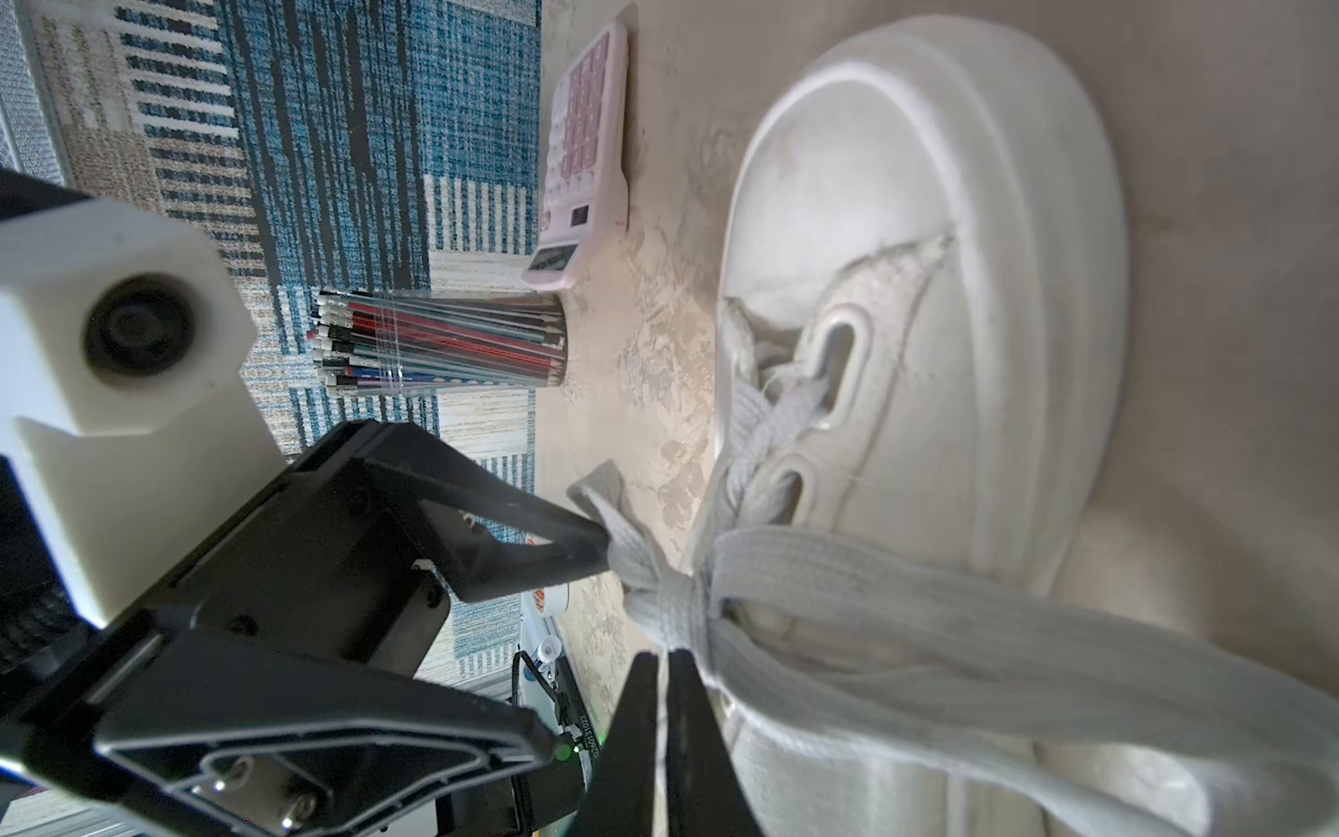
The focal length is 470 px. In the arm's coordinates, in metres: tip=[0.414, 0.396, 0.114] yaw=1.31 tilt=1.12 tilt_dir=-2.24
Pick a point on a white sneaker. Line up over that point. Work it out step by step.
White sneaker: pixel (923, 318)
Going straight down, the gripper lands at: (711, 662)
Offset right in the picture ~ 0.026 m
Offset up in the picture ~ 0.067 m
Picture right, in the arm's axes = (cos(yaw), sin(yaw)) = (cos(1.31), sin(1.31)) = (0.258, 0.966)
Picture up, in the arm's axes = (-sin(yaw), cos(yaw)) = (-0.966, 0.258)
Move = offset right * picture right + offset up * picture up = 0.026 * (0.258, 0.966) + 0.067 * (-0.966, 0.258) = (-0.058, 0.042) m
Target = tip + move = (0.414, 0.396) + (-0.058, 0.042) = (0.356, 0.438) m
Length of the move = sqrt((-0.058)**2 + 0.042**2) = 0.072 m
Already lined up (within 0.02 m)? 0.072 >= 0.02, so no
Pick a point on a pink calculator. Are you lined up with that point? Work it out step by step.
Pink calculator: pixel (583, 213)
Going straight down, the gripper lands at: (711, 662)
Offset right in the picture ~ -0.210 m
Offset up in the picture ~ 0.145 m
Picture right, in the arm's axes = (cos(yaw), sin(yaw)) = (cos(1.31), sin(1.31)) = (0.258, 0.966)
Picture up, in the arm's axes = (-sin(yaw), cos(yaw)) = (-0.966, 0.258)
Move = offset right * picture right + offset up * picture up = -0.210 * (0.258, 0.966) + 0.145 * (-0.966, 0.258) = (-0.194, -0.165) m
Target = tip + move = (0.414, 0.396) + (-0.194, -0.165) = (0.220, 0.231) m
Length of the move = sqrt((-0.194)**2 + (-0.165)**2) = 0.255 m
Lined up (within 0.02 m)? 0.255 >= 0.02, so no
